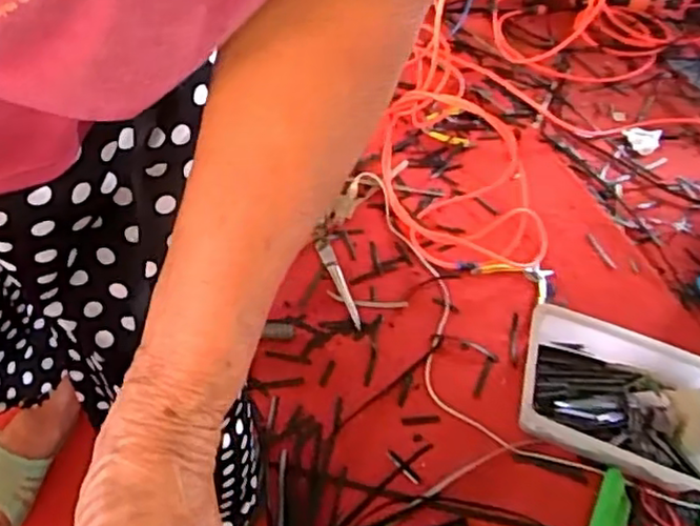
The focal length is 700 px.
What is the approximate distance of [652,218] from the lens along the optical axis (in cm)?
152.6

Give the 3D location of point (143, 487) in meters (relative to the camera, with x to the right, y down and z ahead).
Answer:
(-0.071, 0.075, 0.235)

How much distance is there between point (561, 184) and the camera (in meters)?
1.497

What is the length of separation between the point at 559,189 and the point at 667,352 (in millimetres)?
409

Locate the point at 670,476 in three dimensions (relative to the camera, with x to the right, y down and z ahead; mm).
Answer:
(415, 278, 1075)

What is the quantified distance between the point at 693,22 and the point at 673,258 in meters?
0.915

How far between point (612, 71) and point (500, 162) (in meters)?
0.560

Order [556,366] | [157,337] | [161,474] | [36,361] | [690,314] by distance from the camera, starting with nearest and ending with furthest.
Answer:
[161,474]
[157,337]
[36,361]
[556,366]
[690,314]

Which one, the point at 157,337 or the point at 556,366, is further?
the point at 556,366

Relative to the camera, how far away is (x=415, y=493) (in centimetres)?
104.0

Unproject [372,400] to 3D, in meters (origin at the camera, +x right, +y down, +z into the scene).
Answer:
(0.022, 0.202, 1.106)

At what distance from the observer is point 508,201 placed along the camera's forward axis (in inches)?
55.63

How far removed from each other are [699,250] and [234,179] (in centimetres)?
140.2

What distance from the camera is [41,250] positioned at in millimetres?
378

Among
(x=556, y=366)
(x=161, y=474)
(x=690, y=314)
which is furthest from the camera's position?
(x=690, y=314)

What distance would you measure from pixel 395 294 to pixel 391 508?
35.1cm

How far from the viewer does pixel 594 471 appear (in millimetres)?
1100

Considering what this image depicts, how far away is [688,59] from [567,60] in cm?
36.6

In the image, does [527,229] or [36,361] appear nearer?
[36,361]

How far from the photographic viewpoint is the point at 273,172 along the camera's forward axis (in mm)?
251

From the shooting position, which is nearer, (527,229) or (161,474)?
(161,474)

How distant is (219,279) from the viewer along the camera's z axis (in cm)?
25.8

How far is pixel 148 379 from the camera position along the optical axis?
0.257 metres
